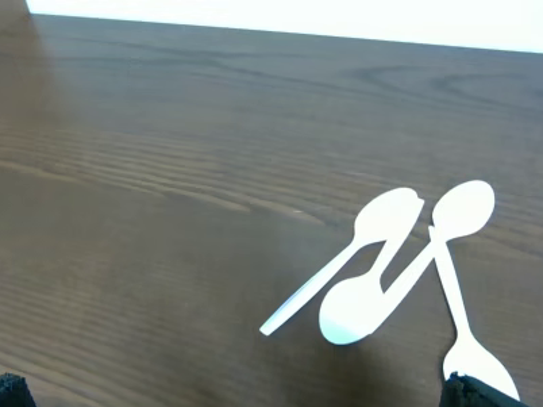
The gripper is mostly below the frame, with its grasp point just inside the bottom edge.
Whether the white spoon at [377, 217] is to the gripper's right. (yes/no) -> yes
How far ahead of the fingertips is the white spoon at [377, 217], measured along the gripper's pointing direction? (in inches) -> 9.8
